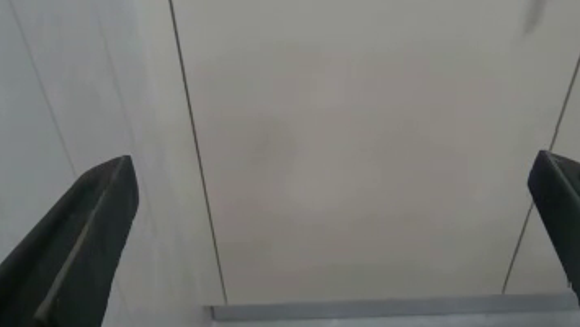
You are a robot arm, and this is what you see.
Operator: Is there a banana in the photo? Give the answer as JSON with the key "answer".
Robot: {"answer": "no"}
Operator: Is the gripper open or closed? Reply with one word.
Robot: Open
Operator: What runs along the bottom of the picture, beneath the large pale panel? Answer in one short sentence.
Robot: It is a grey strip with a straight edge.
Operator: Say the depth of the metal plinth strip at pixel (432,309). [millimeters]
Robot: Approx. 860 millimeters.
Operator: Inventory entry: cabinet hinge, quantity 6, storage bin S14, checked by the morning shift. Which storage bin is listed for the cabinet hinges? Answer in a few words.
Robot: Bin S14
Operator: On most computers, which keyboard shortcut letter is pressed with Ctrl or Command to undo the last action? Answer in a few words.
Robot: The letter Z
Operator: Tell me the distance from the viewpoint to the spot at (368,213). [millimeters]
Robot: Approx. 647 millimeters.
Operator: What is the direct line distance between the spot at (466,249) and the metal plinth strip at pixel (432,309) in millimeters?
Robot: Approx. 214 millimeters.
Operator: The spot at (497,259): how much farther than the spot at (437,152) in millimeters?
Robot: Approx. 118 millimeters.
